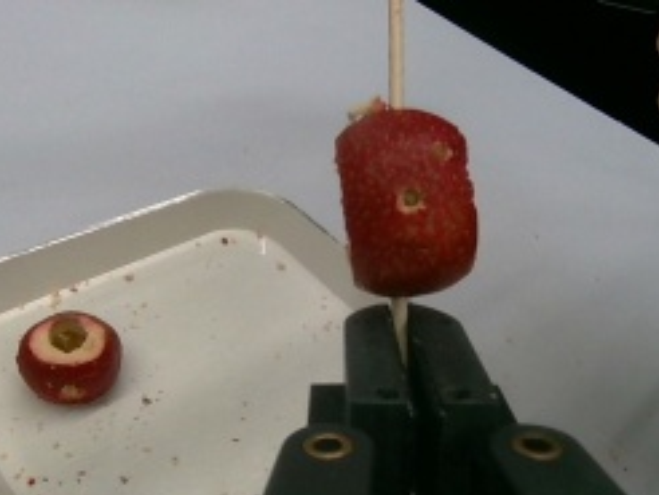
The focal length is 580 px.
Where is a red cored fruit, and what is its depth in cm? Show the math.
Pixel: (70, 343)
Opposite edges: (69, 311), (69, 402)
Size in pixels = 402 - 311 = 91 px
Physical size ≈ 2.8 cm
Depth = focal length · physical size / size in pixels = 580 · 2.8 / 91 = 17.8 cm
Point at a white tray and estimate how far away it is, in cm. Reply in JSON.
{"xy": [212, 274], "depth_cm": 23.3}
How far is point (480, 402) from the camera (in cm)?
7.1
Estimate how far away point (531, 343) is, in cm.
25.3
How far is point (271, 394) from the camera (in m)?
0.20
